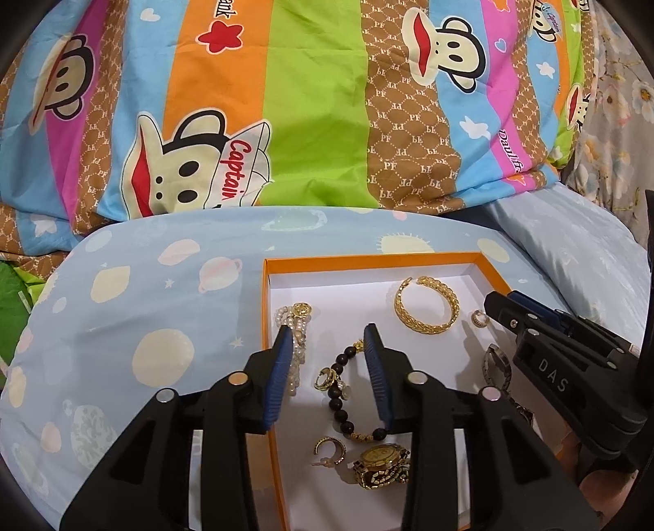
Query: In this photo, does the orange box at x=368, y=258 lie less than 330 mm from the point the shot was taken from? True or false?
Result: true
Query: Distance from camera to the silver watch at x=496, y=368 minus distance to the gold watch at x=382, y=466: what is it (millimeters)?
Result: 47
Query: Estimate the camera's range to point x=414, y=367. Measure in millimeters.
Result: 159
Query: What's the range from the camera to the bright striped cartoon quilt at x=306, y=102 (millimeters)?
Result: 281
